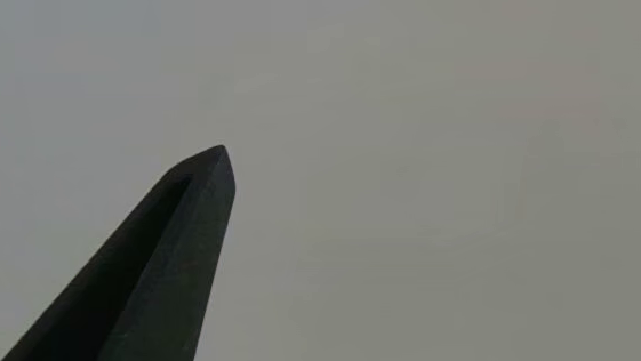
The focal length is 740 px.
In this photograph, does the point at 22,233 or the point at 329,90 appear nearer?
the point at 22,233

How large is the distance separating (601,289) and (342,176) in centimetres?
10.4

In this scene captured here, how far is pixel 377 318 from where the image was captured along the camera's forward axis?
225 millimetres

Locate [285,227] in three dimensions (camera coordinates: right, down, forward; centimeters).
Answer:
(-1.1, 1.6, 26.1)

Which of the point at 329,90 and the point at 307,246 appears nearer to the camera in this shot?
the point at 307,246

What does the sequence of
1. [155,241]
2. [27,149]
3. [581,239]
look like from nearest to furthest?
[155,241], [581,239], [27,149]

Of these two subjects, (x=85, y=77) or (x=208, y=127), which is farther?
(x=85, y=77)

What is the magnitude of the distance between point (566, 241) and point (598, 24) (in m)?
0.15

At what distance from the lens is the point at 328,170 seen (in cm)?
28.2

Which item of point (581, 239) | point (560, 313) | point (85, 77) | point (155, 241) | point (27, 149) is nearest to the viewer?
point (155, 241)

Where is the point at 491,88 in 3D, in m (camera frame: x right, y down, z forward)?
(0.074, -0.040, 0.313)

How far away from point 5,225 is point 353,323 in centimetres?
13.2

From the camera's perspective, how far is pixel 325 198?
27.0 centimetres

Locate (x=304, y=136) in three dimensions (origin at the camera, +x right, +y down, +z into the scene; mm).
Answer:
(-5, -17, 300)

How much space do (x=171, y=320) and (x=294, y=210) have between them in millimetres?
170

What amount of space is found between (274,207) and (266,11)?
0.488 ft

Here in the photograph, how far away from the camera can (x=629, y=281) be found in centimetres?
22.2

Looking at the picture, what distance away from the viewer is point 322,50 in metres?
0.35

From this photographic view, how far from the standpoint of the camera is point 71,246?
10.49 inches

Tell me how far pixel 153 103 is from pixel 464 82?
13.2 centimetres

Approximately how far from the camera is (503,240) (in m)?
0.24

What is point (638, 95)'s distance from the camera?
0.30 meters

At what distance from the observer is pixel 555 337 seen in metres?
0.21
